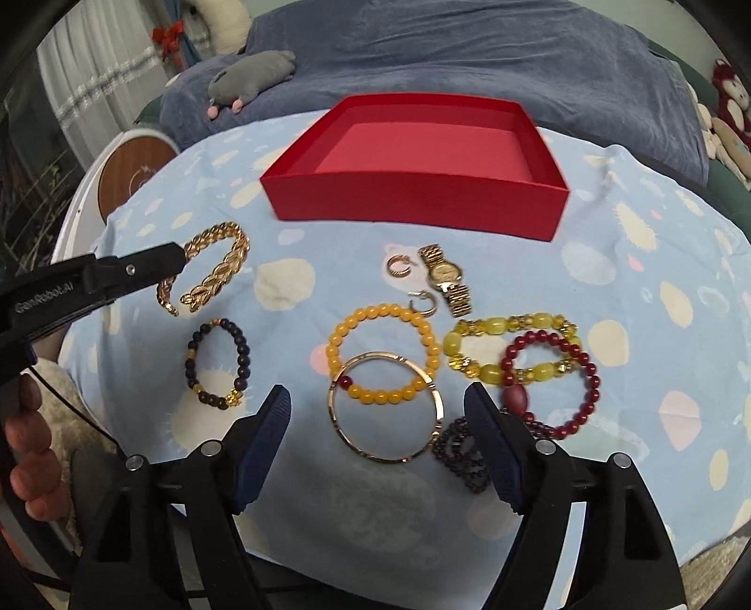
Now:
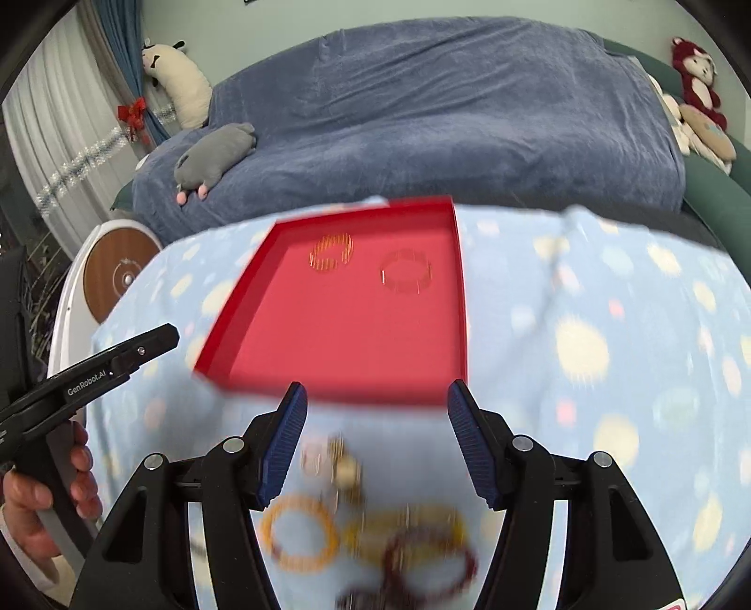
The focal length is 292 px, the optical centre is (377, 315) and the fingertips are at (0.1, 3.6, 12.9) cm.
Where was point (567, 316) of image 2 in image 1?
[621, 200]
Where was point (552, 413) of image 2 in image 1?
[624, 259]
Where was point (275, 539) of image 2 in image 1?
[343, 365]
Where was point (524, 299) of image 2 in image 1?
[583, 183]
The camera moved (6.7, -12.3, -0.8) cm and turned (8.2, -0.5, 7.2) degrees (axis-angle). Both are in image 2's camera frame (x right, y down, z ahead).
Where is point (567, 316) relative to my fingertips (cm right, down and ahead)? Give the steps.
In image 1: (621, 200)
Lens distortion: too large to triangulate
Depth by eye ≈ 23.1 cm
Right of the camera ≈ 17.8 cm
Down from the camera ≈ 0.1 cm
Offset = (right, down, depth) − fingertips = (17.8, 0.1, 23.1) − (0.1, 3.6, 12.9) = (17.7, -3.5, 10.2) cm
Between the fingers? no
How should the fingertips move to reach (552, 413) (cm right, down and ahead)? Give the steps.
In image 1: (624, 259)
Lens distortion: too large to triangulate
Depth by eye ≈ 18.5 cm
Right of the camera ≈ 13.4 cm
Down from the camera ≈ 7.5 cm
Offset = (right, down, depth) − fingertips = (13.4, 7.5, 18.5) − (0.1, 3.6, 12.9) = (13.3, 3.9, 5.6) cm
Between the fingers? no
